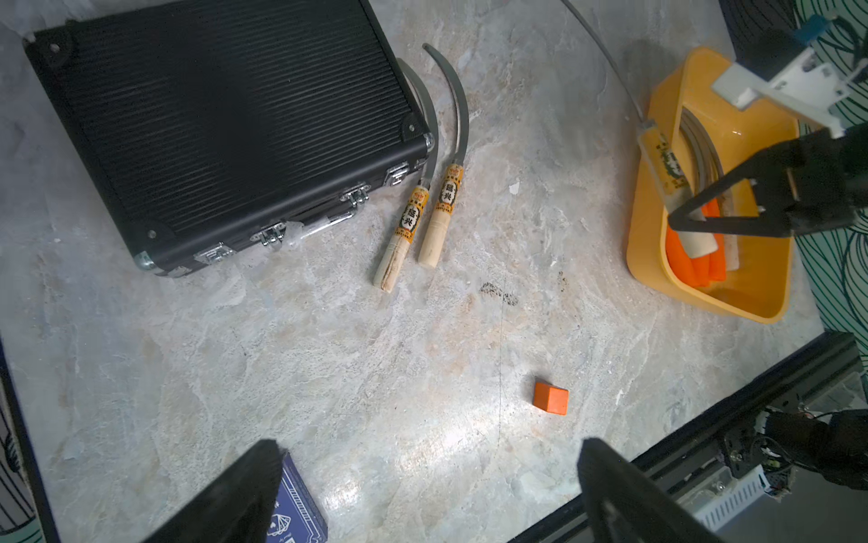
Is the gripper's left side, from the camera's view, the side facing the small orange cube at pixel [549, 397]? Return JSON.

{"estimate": "no"}

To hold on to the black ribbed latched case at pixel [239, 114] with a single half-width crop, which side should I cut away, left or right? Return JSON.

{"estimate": "right"}

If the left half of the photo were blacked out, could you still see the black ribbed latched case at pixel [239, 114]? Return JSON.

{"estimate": "no"}

